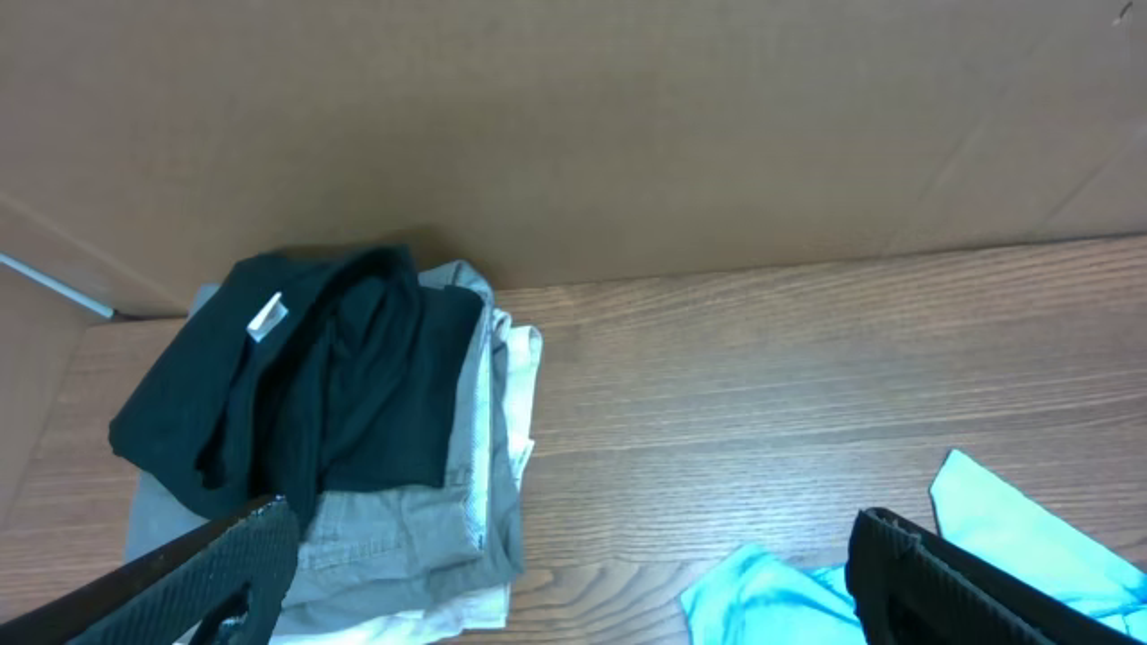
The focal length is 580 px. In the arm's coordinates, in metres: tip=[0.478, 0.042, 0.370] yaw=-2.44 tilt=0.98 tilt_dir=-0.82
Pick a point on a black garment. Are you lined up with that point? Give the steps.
Black garment: pixel (296, 414)
Going straight down, the gripper lands at: (610, 629)
Gap right in the picture ≈ -0.194 m
Gap up in the picture ≈ 0.114 m
Picture right, in the arm's axes = (cos(yaw), sin(yaw)) = (cos(-2.44), sin(-2.44)) = (-0.764, -0.645)
Picture up, in the arm's axes = (-sin(yaw), cos(yaw)) = (0.645, -0.764)
Move = gap right × picture right + gap up × picture up = -0.194 × (-0.764, -0.645) + 0.114 × (0.645, -0.764) = (0.222, 0.038) m
Goal = tip + move = (0.478, 0.042) + (0.222, 0.038) = (0.700, 0.080) m
Distance to move = √(0.222² + 0.038²) = 0.225 m
Lined up (within 0.02 m)? 0.225 ≥ 0.02, so no
